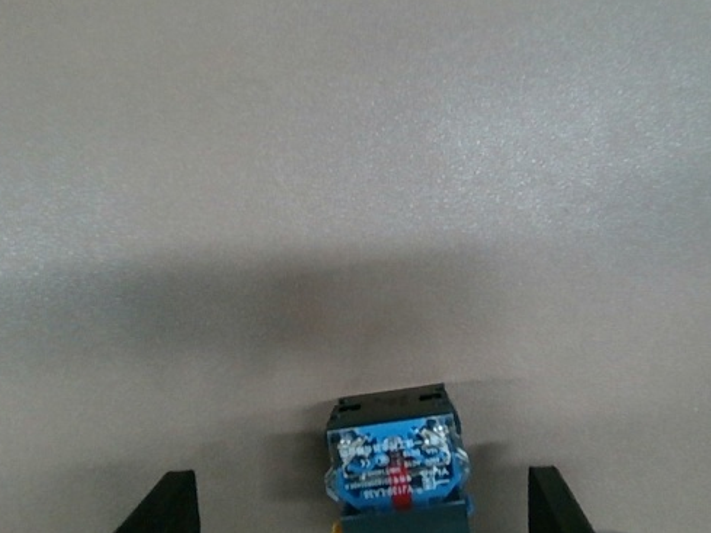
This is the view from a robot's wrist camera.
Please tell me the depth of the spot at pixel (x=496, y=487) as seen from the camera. 16.4 cm.
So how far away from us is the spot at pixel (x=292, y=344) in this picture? 16.6 cm.
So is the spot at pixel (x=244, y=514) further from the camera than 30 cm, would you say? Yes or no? No.
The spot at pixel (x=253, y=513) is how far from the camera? 17.1 cm.
